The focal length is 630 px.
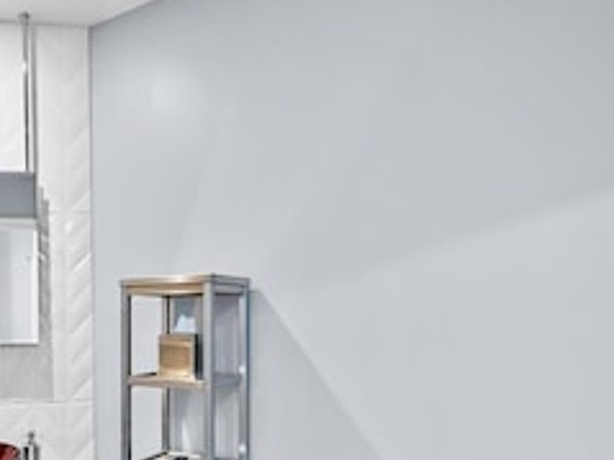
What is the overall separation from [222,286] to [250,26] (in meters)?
0.82

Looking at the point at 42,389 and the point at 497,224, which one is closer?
the point at 497,224

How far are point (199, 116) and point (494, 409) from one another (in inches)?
47.6

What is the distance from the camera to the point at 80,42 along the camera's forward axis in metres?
2.30

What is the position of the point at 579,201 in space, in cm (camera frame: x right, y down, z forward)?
(56, -4, 168)

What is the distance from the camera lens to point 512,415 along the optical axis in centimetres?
166

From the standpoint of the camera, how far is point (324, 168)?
76.4 inches

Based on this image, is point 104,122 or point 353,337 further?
point 104,122

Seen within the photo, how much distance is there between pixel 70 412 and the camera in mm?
2107

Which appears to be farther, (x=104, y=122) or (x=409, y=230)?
(x=104, y=122)

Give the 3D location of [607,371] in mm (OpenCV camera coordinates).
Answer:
(613, 327, 1606)

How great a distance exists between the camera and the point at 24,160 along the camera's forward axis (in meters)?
2.17

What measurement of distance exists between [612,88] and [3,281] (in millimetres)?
1774

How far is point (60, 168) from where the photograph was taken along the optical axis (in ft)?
7.29

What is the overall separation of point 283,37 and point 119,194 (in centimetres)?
73

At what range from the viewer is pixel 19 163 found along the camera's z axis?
2.17 meters

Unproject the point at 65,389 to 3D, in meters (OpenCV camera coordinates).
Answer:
(-0.87, 0.57, 2.11)

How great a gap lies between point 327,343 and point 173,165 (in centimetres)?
78

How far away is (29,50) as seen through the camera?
221 centimetres

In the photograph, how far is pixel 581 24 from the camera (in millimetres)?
1741

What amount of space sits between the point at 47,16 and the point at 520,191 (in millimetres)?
1610
